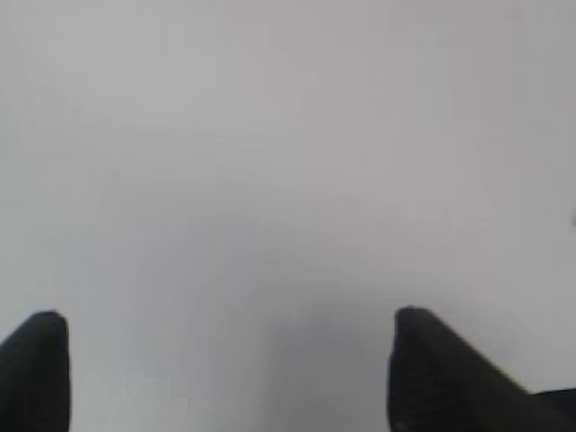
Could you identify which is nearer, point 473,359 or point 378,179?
point 473,359

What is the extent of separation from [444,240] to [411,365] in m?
0.253

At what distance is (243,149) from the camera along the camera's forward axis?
346 millimetres

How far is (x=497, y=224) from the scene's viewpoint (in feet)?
1.177

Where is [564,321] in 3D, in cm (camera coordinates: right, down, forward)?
(12.8, 4.9, 36.6)

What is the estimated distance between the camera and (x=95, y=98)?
338mm

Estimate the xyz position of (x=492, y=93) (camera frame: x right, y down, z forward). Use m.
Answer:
(0.094, -0.057, 0.352)

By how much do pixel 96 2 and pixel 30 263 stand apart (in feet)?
0.418

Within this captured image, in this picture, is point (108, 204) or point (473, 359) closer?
point (473, 359)

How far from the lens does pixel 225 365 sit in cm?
35.6

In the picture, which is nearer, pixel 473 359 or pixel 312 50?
pixel 473 359

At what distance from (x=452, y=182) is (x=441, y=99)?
1.53 inches

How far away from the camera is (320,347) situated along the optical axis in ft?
1.176

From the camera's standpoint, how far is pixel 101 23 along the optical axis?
13.20 inches

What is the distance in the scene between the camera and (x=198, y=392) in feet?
1.169

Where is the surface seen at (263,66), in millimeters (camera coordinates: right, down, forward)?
(-11, -70, 343)

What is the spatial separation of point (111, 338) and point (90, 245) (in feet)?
0.150

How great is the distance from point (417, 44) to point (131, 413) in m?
0.221

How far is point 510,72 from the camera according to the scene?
1.155 feet

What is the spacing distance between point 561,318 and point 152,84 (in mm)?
221

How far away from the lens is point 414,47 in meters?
0.347
